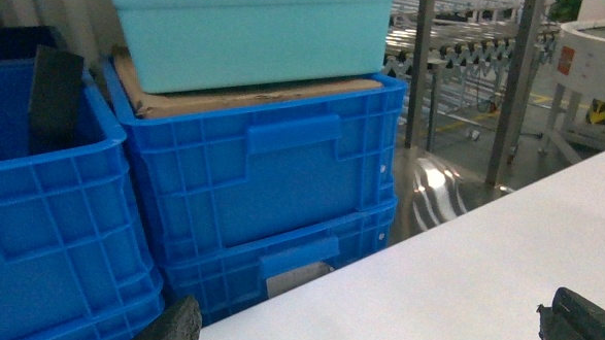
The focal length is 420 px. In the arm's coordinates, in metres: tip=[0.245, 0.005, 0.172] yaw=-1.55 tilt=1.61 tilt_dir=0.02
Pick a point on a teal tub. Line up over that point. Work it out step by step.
Teal tub: at (196, 36)
Going straight down, the gripper lands: below the image
Error right in the image ≈ -0.155 m
Error up in the image ≈ 0.399 m
Image right, in the arm's axes = (cos(yaw), sin(yaw)) = (cos(-1.55), sin(-1.55)) = (0.021, -1.000)
Image up, in the arm's axes = (-sin(yaw), cos(yaw)) = (1.000, 0.021)
Move = error right · image right + error up · image up = -0.155 · (0.021, -1.000) + 0.399 · (1.000, 0.021) = (0.396, 0.163) m
New position = tip + move = (0.245, 0.005) + (0.396, 0.163) = (0.641, 0.168) m
Length of the move = √(0.396² + 0.163²) = 0.428 m
Lined up already (within 0.02 m)? 0.428 ≥ 0.02, so no
